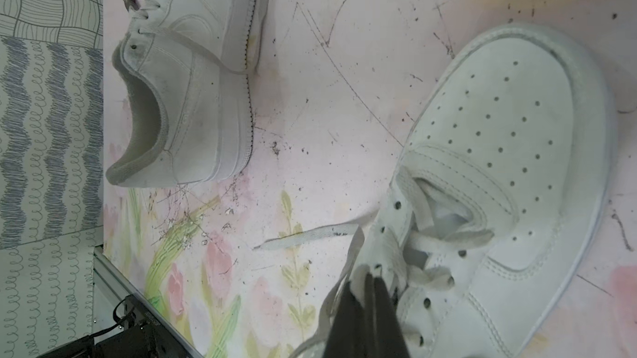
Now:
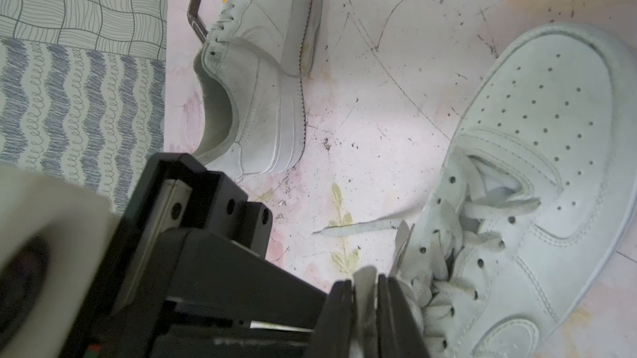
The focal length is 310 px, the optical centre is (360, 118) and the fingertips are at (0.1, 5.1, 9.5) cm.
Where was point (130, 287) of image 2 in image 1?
out of view
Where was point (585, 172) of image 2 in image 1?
[543, 198]
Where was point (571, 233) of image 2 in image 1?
[527, 265]
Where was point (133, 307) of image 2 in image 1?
out of view
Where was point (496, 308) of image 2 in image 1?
[445, 352]
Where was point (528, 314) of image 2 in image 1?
[480, 356]
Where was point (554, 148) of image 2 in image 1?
[509, 171]
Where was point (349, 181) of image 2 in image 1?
[299, 189]
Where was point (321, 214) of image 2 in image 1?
[270, 224]
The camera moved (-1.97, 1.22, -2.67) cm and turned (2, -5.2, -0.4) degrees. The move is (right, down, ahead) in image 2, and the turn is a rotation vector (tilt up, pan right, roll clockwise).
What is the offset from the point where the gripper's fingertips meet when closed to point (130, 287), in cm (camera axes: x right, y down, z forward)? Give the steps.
In image 1: out of view, so can't triangulate
Depth by eye ≈ 9.8 cm
Right of the camera ≈ -7.3 cm
Down from the camera ≈ 5.0 cm
From the fingertips = (right, down, depth) - fingertips = (-7.3, 5.0, 9.8) - (0.1, 5.1, 9.5) = (-7.4, -0.1, 0.3) cm
Would the fingertips close on that exact spot? no
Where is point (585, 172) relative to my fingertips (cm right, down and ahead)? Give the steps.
In image 1: (543, 198)
Lens distortion: small
With the camera's turn undone = (543, 198) rotated by (-2, 5.2, 0.4) degrees = (585, 216)
Shift in y = 216 - 172 = 44 px
Pixels from centre = 216 - 118 = 98 px
Depth = (focal length · move down - pixels from centre · move ahead) / shift = (310 · 1.22 - 98 · (-2.67)) / 44 = (378.2 - (-261.66)) / 44 = 639.86 / 44 = 14.5 cm
Right of the camera ≈ 10.6 cm
Down from the camera ≈ 2.3 cm
From the fingertips = (right, down, depth) - fingertips = (10.6, 2.3, 14.5) - (0.1, 5.1, 9.5) = (10.5, -2.8, 5.0) cm
Would the fingertips close on that exact spot? no
